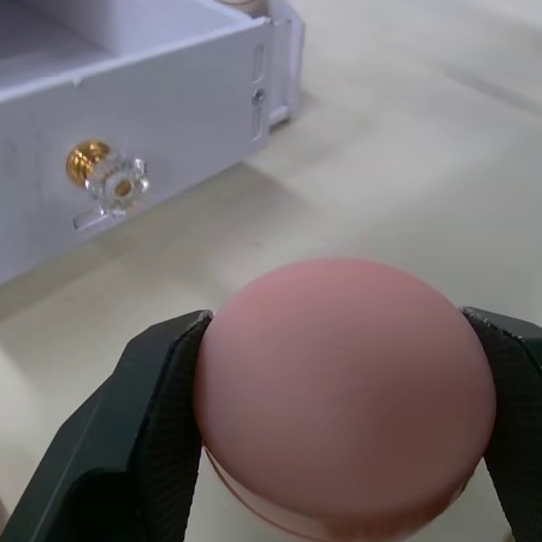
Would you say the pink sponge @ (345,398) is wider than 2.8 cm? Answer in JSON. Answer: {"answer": true}
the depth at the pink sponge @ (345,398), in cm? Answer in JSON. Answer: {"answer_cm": 7.3}
